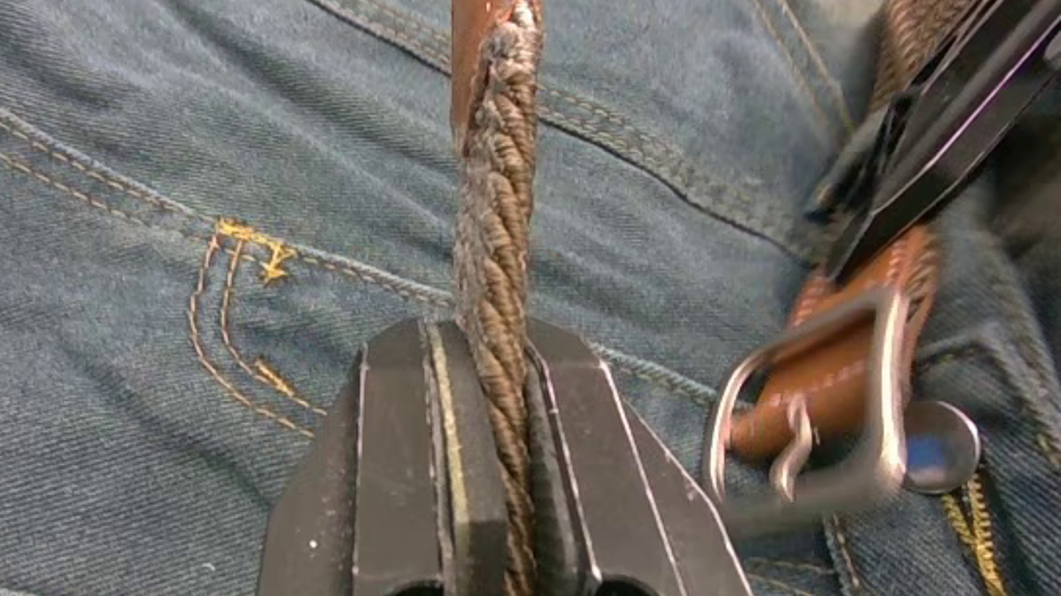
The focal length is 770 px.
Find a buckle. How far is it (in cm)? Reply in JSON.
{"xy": [869, 478], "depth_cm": 12.1}
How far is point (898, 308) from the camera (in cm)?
13.6
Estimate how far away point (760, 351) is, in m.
0.159
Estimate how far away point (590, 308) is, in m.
0.170
